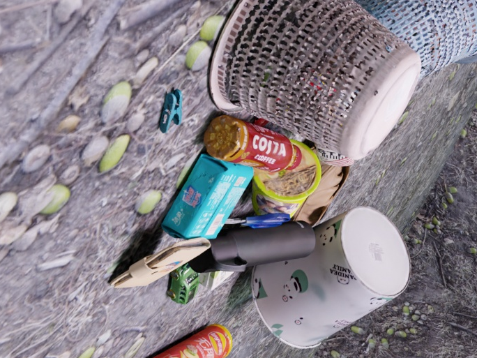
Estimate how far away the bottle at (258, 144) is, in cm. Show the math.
Edges: (205, 131), (300, 163)
Physical size across the line of sight ~ 13.8 cm
Size in the image = sqrt((300 - 205)**2 + (163 - 131)**2) = 100 px
Focal length ~ 640 px
Distance = focal length * physical size / size in the image = 640 * 13.8 / 100 = 88.3 cm
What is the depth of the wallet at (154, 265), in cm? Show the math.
Edges: (116, 287), (206, 238)
Physical size across the line of sight ~ 13.5 cm
Size in the image = sqrt((206 - 116)**2 + (287 - 238)**2) = 102 px
Distance = focal length * physical size / size in the image = 640 * 13.5 / 102 = 84.7 cm
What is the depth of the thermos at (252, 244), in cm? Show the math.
Edges: (188, 263), (315, 237)
Physical size across the line of sight ~ 21.3 cm
Size in the image = sqrt((315 - 188)**2 + (263 - 237)**2) = 130 px
Distance = focal length * physical size / size in the image = 640 * 21.3 / 130 = 104.9 cm
